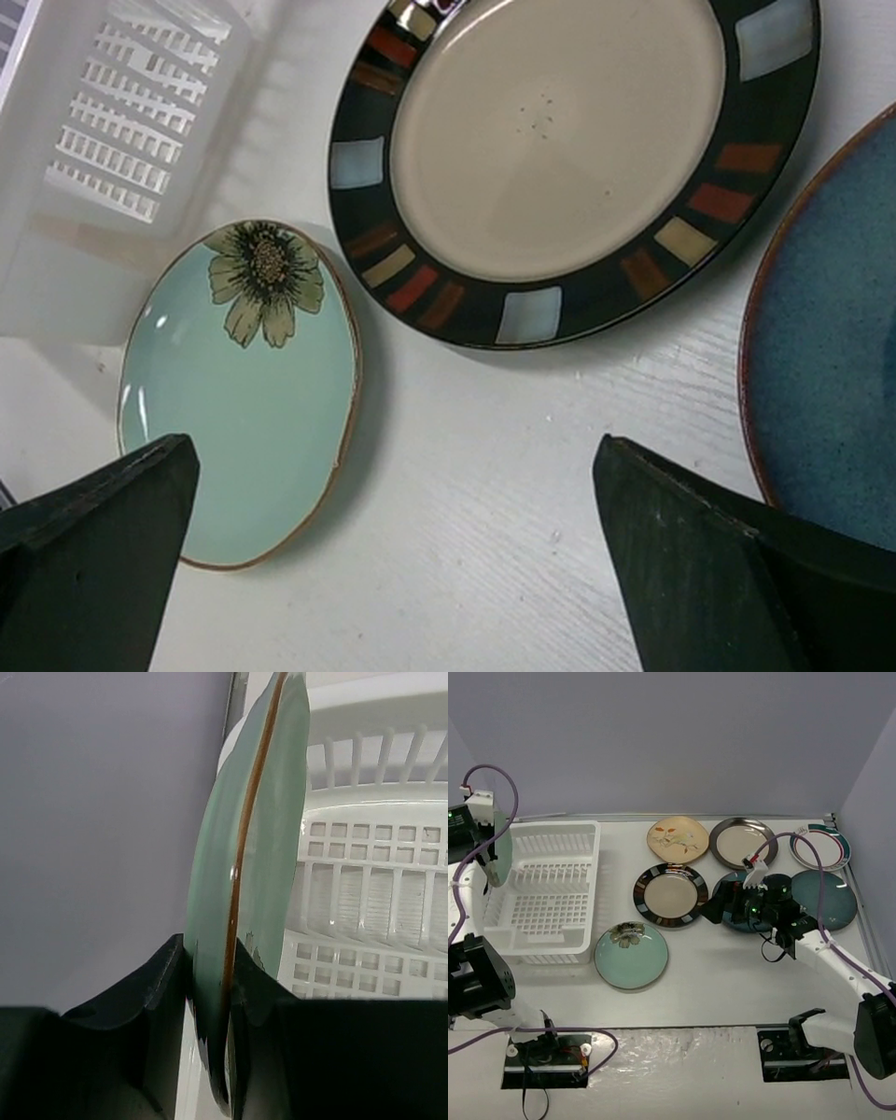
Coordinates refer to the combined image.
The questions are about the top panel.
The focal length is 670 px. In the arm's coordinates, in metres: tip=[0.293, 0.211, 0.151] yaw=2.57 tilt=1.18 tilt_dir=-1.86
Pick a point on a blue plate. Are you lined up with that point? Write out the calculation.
Blue plate: at (871, 342)
Where the gripper would land if lowered straight down: (602, 478)
Gap right in the image ≈ 0.096 m
Gap up in the image ≈ 0.040 m
Image right, in the arm's axes = (cos(yaw), sin(yaw)) = (cos(2.57), sin(2.57)) = (-0.841, 0.541)
Image up, in the arm's axes = (-sin(yaw), cos(yaw)) = (-0.541, -0.841)
Move = gap right * image right + gap up * image up = 0.096 * (-0.841, 0.541) + 0.040 * (-0.541, -0.841) = (-0.102, 0.018) m
Goal = tip + move = (0.293, 0.211) + (-0.102, 0.018) = (0.191, 0.229) m
Length of the move = sqrt((-0.102)^2 + 0.018^2) = 0.104 m
Lined up (within 0.02 m)? 0.104 >= 0.02, so no
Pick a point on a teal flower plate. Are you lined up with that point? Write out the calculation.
Teal flower plate: at (244, 393)
Where the gripper would land if lowered straight down: (602, 478)
Gap right in the image ≈ -0.205 m
Gap up in the image ≈ 0.056 m
Image right, in the arm's axes = (cos(yaw), sin(yaw)) = (cos(2.57), sin(2.57)) = (-0.841, 0.541)
Image up, in the arm's axes = (-sin(yaw), cos(yaw)) = (-0.541, -0.841)
Move = gap right * image right + gap up * image up = -0.205 * (-0.841, 0.541) + 0.056 * (-0.541, -0.841) = (0.142, -0.158) m
Goal = tip + move = (0.293, 0.211) + (0.142, -0.158) = (0.435, 0.053) m
Length of the move = sqrt(0.142^2 + (-0.158)^2) = 0.212 m
Lined up (within 0.02 m)? 0.212 >= 0.02, so no
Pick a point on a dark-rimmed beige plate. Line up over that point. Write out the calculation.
Dark-rimmed beige plate: at (573, 121)
Where the gripper would land if lowered straight down: (602, 478)
Gap right in the image ≈ 0.003 m
Gap up in the image ≈ 0.155 m
Image right, in the arm's axes = (cos(yaw), sin(yaw)) = (cos(2.57), sin(2.57)) = (-0.841, 0.541)
Image up, in the arm's axes = (-sin(yaw), cos(yaw)) = (-0.541, -0.841)
Move = gap right * image right + gap up * image up = 0.003 * (-0.841, 0.541) + 0.155 * (-0.541, -0.841) = (-0.086, -0.129) m
Goal = tip + move = (0.293, 0.211) + (-0.086, -0.129) = (0.207, 0.082) m
Length of the move = sqrt((-0.086)^2 + (-0.129)^2) = 0.155 m
Lined up before moving (within 0.02 m)? 0.155 >= 0.02, so no
